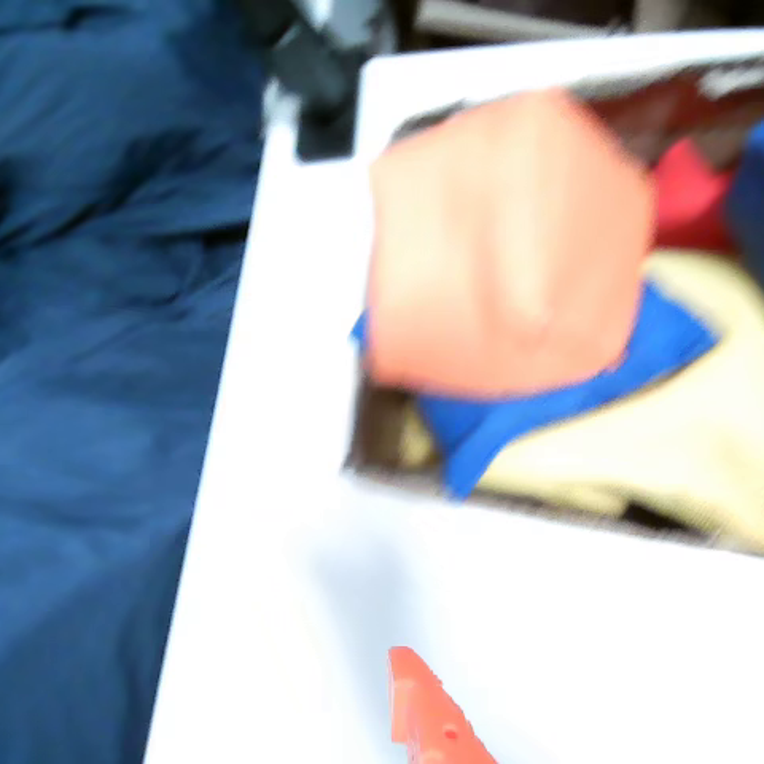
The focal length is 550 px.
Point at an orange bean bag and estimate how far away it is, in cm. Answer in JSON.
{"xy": [514, 207], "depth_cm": 11.9}
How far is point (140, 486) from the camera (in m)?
0.353
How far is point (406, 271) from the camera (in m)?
0.129
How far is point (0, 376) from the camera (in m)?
0.382
